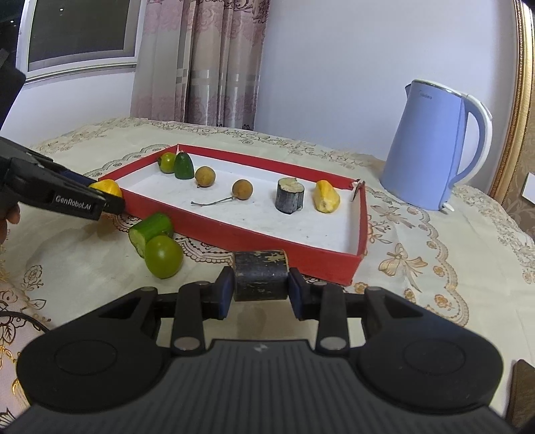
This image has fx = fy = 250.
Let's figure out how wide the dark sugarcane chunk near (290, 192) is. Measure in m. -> 0.04 m
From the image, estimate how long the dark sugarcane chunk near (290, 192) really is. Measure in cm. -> 5 cm
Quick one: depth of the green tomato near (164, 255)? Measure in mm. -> 193 mm
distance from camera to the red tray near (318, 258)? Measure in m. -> 0.21 m
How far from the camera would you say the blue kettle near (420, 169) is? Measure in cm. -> 38 cm
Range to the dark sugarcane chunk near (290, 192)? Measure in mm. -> 304 mm
